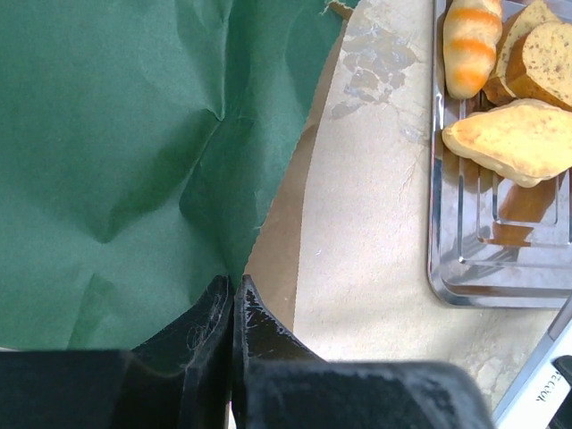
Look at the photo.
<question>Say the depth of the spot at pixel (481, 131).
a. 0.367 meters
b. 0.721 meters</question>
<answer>a.</answer>
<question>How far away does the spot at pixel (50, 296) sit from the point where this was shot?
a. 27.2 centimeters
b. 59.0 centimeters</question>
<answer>a.</answer>
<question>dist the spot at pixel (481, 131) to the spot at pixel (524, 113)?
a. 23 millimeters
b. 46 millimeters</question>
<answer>b.</answer>
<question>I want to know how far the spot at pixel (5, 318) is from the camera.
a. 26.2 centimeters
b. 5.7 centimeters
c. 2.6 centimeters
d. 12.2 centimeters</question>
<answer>a.</answer>
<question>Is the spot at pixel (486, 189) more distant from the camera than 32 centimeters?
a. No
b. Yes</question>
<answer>b.</answer>
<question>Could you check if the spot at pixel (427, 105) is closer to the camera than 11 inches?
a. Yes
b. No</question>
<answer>b.</answer>
